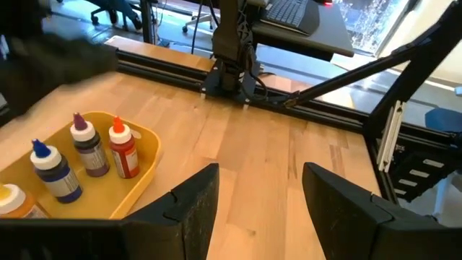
The z-distance from the camera to the red-labelled bottle is 33 centimetres.
As the crow flies, the red-labelled bottle seen at (x=123, y=145) to the yellow tray seen at (x=111, y=194) is 9 centimetres.
The red-labelled bottle measures 3 centimetres across.
